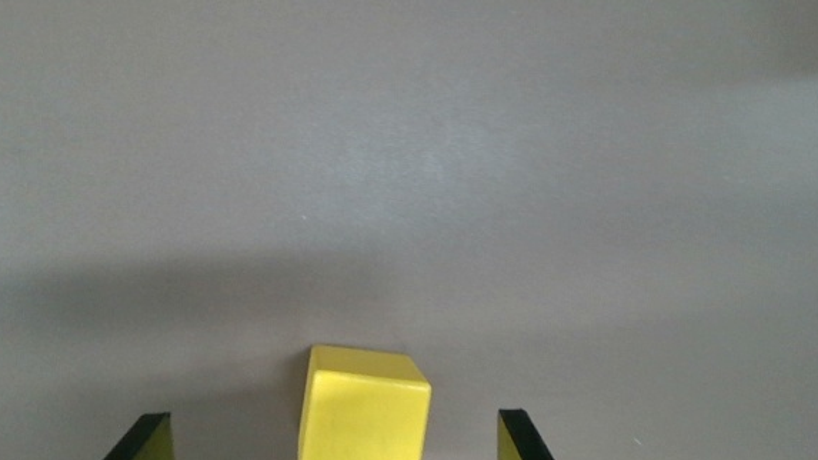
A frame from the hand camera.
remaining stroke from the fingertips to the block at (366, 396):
5.5 centimeters
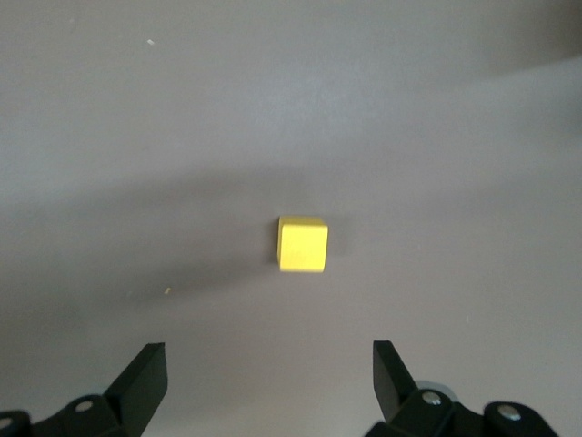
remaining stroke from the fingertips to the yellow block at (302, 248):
21.3 centimeters
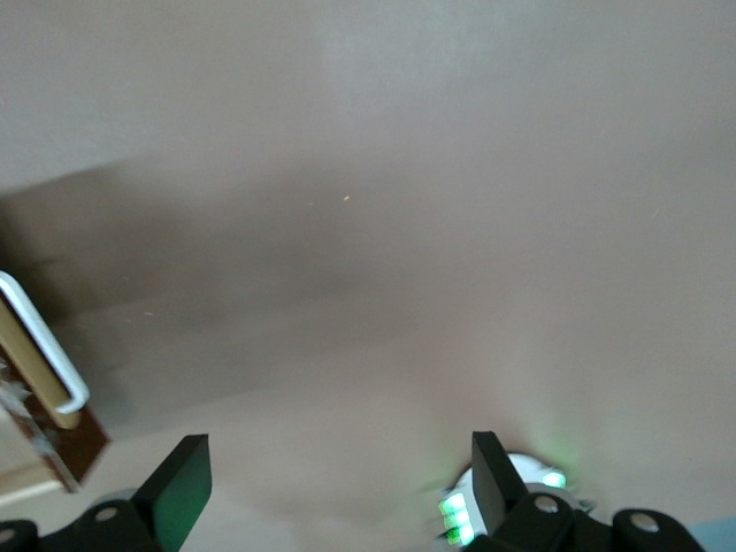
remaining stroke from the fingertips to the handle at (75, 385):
30.4 centimeters
